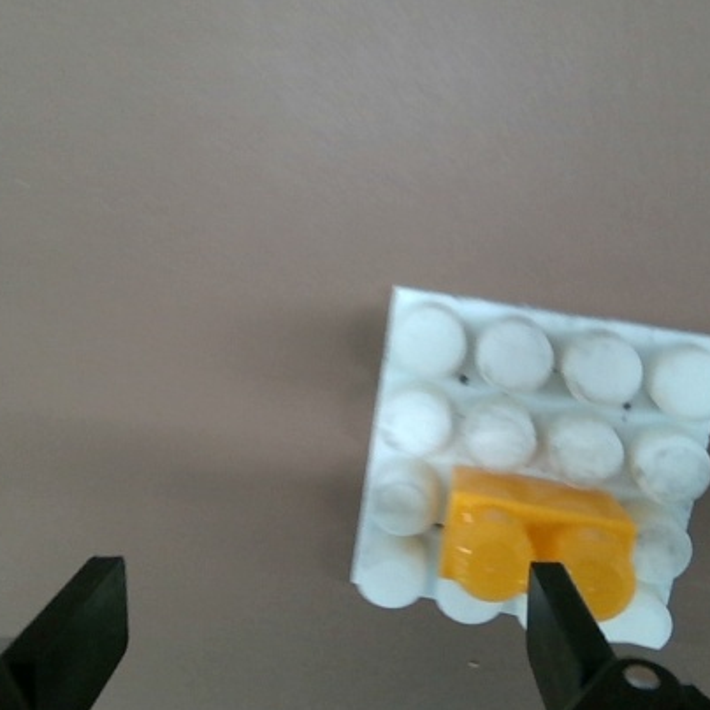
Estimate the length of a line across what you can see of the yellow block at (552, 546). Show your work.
Physical span ≈ 6.2 cm
Opposite edges: (443, 528), (632, 560)
Span in pixels = √((632 - 443)² + (560 - 528)²) = 192 px
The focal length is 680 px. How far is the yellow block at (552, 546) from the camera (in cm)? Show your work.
Depth = focal length × physical span / span in pixels = 680 × 6.2 / 192 = 22.0 cm
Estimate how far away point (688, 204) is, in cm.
24.8
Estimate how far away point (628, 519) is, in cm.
23.1
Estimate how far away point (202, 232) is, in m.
0.27
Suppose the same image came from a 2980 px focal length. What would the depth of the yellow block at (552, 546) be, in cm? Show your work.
Depth = focal length × physical span / span in pixels = 2980 × 6.2 / 192 = 96.2 cm
